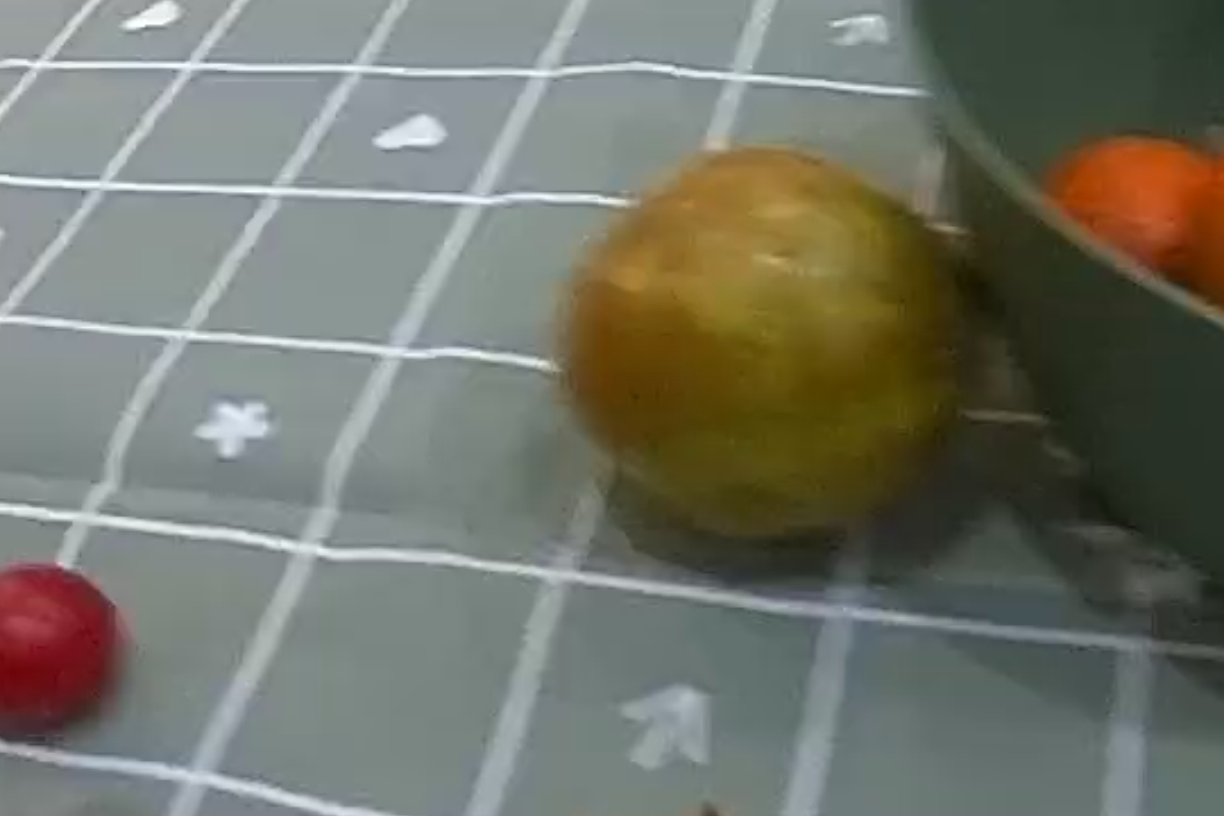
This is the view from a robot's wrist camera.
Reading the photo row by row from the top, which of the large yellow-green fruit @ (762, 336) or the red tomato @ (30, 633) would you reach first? The large yellow-green fruit
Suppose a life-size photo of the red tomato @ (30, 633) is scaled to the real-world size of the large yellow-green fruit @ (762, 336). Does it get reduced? No
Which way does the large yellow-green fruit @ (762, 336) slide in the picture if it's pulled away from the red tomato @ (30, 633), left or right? Right
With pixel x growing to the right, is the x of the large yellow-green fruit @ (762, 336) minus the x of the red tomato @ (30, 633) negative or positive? Positive
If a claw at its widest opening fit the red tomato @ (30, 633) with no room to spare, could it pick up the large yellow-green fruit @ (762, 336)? No
